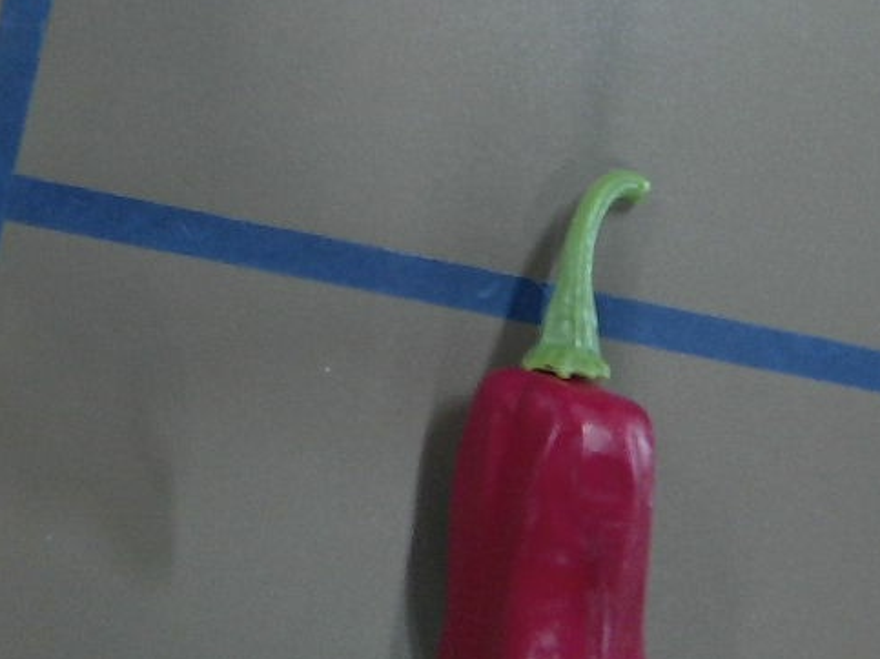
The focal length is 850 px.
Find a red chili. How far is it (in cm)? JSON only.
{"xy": [556, 456], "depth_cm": 15.3}
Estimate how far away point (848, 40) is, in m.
0.204
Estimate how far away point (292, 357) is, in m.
0.184
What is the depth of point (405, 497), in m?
0.186
